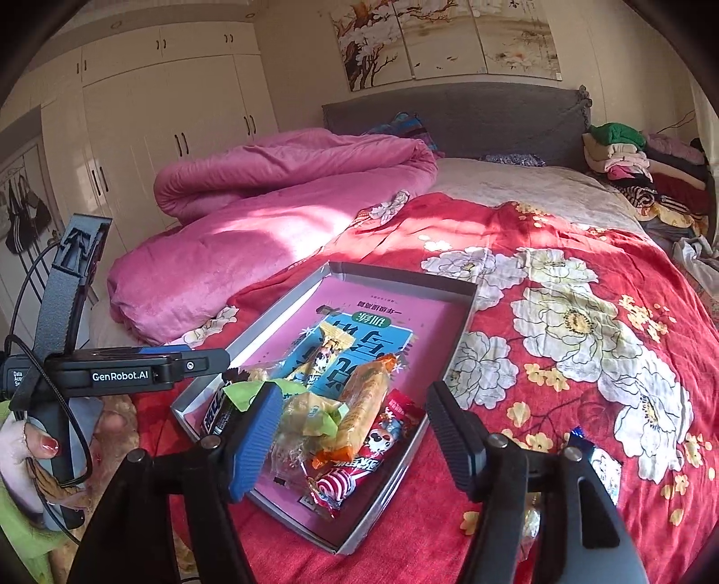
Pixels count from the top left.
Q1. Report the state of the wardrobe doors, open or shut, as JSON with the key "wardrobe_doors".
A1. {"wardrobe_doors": "shut"}

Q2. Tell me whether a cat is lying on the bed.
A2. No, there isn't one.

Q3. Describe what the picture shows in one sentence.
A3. Gripper jaws face a shallow box of wrapped snacks on a bed with a red floral cover, with a bunched pink quilt, a wardrobe and a pile of folded fabrics behind.

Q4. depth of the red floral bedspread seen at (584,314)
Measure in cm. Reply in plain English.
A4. From the viewpoint of this photo, the red floral bedspread seen at (584,314) is 24.8 cm away.

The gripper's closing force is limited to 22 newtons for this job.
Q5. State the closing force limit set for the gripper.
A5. The closing force limit is 22 newtons.

